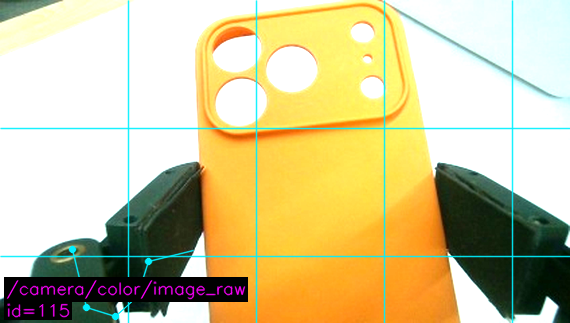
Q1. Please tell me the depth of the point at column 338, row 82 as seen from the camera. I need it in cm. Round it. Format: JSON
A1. {"result_cm": 9}

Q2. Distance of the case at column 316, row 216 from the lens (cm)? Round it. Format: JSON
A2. {"result_cm": 8}

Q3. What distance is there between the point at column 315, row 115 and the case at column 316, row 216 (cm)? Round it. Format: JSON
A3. {"result_cm": 3}

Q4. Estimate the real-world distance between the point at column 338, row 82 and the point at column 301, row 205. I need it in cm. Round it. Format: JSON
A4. {"result_cm": 4}

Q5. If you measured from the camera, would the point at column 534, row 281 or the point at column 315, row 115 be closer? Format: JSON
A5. {"result": "point at column 534, row 281"}

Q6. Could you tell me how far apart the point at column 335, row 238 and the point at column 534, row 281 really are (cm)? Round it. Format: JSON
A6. {"result_cm": 4}

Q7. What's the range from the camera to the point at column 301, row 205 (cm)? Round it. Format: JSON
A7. {"result_cm": 8}

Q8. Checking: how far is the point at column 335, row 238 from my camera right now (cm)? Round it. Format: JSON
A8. {"result_cm": 8}

